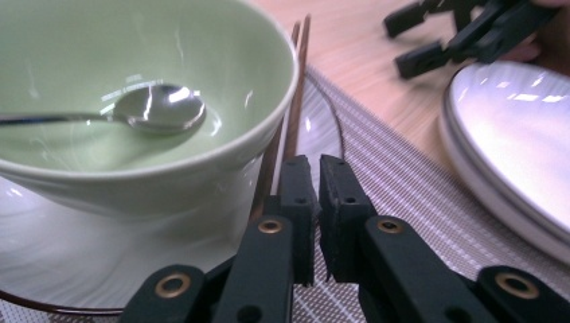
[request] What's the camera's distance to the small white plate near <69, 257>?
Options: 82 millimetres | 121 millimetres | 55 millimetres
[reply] 121 millimetres
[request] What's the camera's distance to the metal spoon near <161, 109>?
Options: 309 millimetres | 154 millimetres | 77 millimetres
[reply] 154 millimetres
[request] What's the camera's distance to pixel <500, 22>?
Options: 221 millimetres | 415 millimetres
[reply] 221 millimetres
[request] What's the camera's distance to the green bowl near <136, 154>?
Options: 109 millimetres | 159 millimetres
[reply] 159 millimetres
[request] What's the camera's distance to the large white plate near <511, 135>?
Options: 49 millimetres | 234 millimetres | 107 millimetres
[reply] 234 millimetres
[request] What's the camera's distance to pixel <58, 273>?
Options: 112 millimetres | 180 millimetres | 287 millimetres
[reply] 112 millimetres
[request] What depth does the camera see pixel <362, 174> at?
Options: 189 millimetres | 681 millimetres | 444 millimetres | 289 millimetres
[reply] 189 millimetres
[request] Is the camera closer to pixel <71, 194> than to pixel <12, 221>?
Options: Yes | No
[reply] Yes
